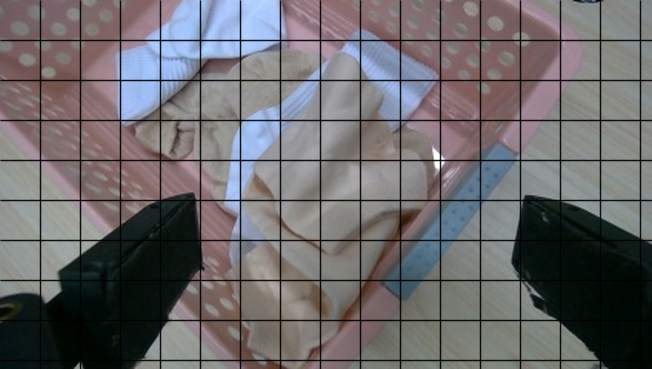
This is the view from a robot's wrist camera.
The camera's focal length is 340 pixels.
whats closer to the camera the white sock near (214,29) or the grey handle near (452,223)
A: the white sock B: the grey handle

B

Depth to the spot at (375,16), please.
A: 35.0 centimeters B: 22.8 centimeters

B

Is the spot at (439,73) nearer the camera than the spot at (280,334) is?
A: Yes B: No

B

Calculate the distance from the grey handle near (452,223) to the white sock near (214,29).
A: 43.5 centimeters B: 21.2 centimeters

B

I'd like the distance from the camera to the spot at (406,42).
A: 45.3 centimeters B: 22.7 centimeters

B

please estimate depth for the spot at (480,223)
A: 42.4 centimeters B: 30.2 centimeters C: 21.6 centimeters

C

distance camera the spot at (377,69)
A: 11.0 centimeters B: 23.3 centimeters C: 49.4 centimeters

B

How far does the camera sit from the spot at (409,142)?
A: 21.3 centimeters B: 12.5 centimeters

A

